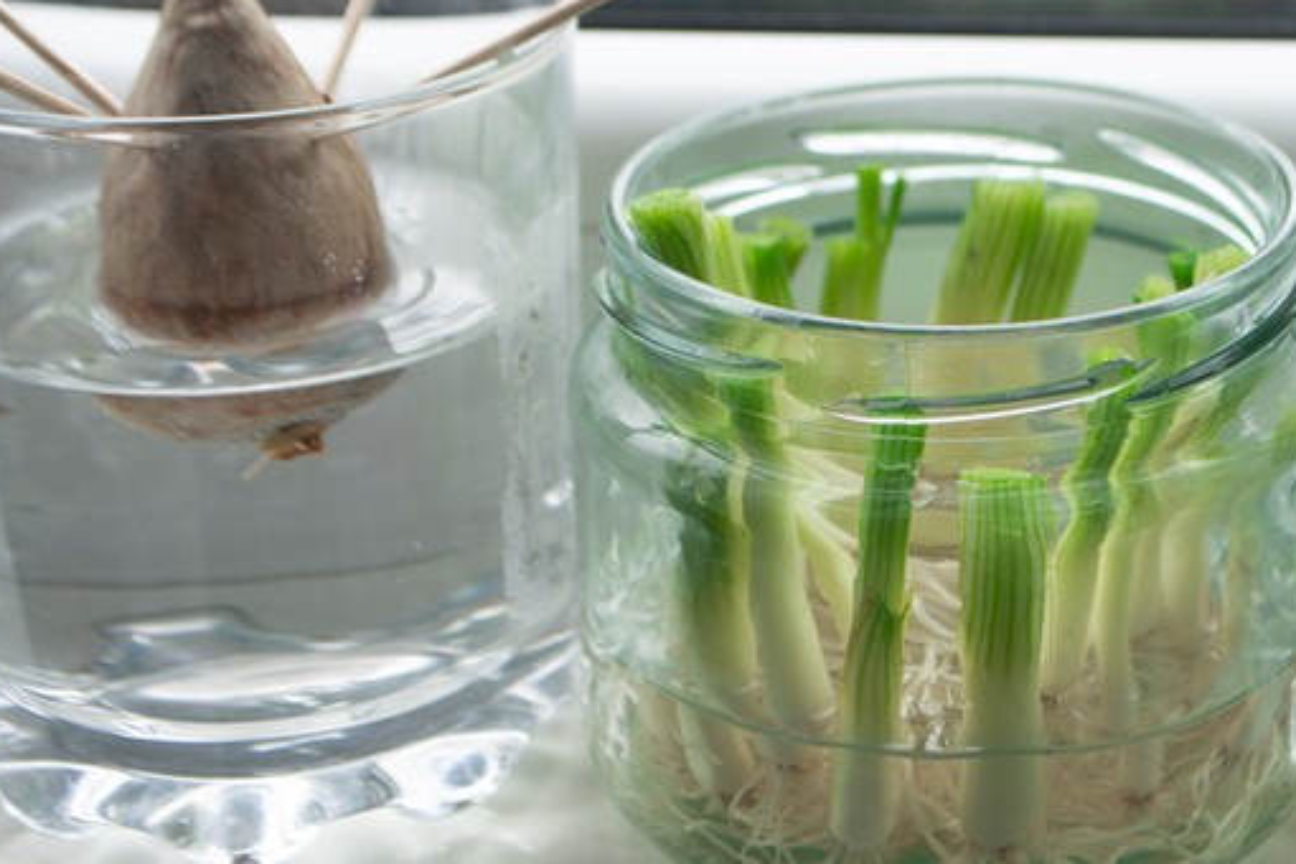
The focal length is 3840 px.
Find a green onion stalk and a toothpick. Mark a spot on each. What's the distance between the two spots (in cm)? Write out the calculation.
Green onion stalk: at (705, 512), depth ~ 37.8 cm
Toothpick: at (585, 1), depth ~ 38.8 cm
Gap in the image plane ~ 5.3 cm
Depth gap = 38.8 - 37.8 = 1.0 cm
Total distance = sqrt(gap in the image plane**2 + depth gap**2) = sqrt(5.3**2 + 1.0**2) = 5.4 cm
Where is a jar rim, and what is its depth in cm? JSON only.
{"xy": [1200, 296], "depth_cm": 36.6}
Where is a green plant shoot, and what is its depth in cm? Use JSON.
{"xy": [877, 641], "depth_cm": 37.0}
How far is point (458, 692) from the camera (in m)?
0.408
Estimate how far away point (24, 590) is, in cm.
39.4
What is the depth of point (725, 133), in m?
0.412
